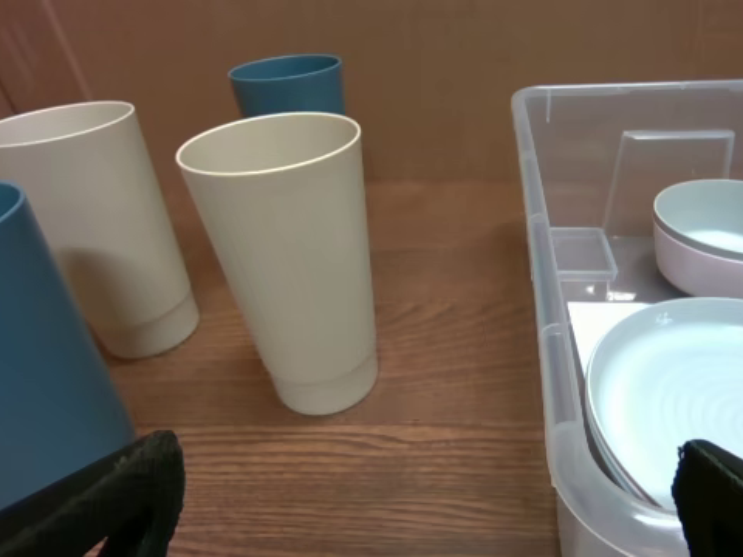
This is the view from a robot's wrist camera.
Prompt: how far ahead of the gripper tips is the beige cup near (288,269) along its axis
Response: 15.1 centimetres.

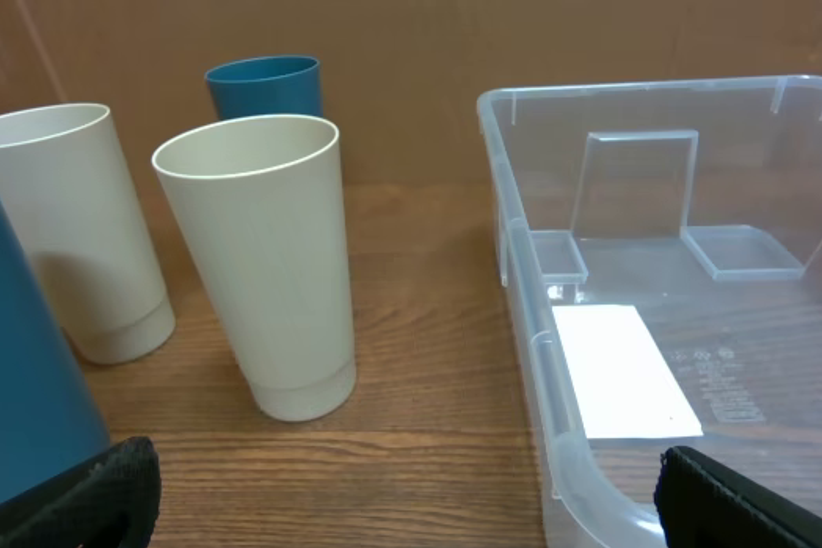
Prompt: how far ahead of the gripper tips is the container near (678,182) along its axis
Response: 35.4 centimetres.

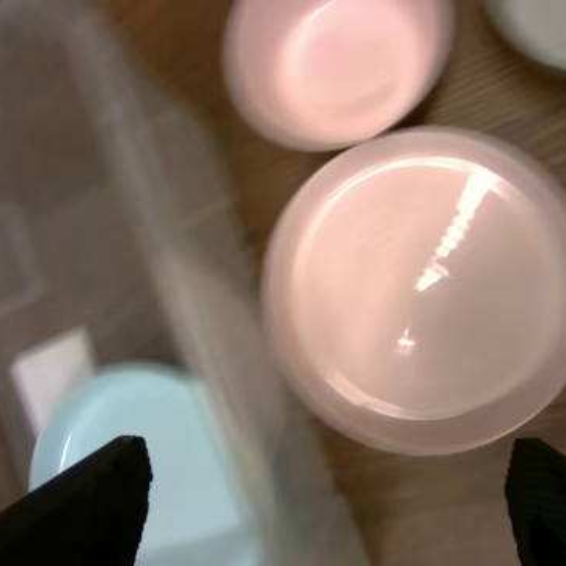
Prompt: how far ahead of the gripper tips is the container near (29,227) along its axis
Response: 30.0 centimetres.

